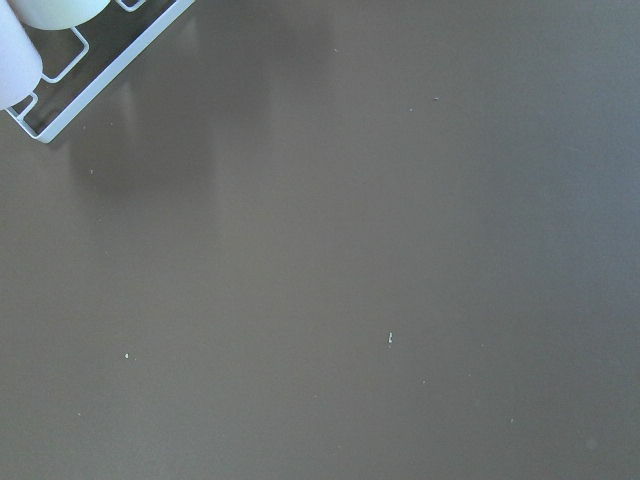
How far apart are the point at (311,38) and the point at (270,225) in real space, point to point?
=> About 16.2 centimeters apart.
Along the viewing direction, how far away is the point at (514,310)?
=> Looks like 36.4 centimeters.
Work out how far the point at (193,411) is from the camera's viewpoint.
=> Close to 37.2 centimeters.
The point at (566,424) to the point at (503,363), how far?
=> Around 6.5 centimeters, point to point.
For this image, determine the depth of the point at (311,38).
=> The camera is 39.3 centimeters from the point at (311,38).
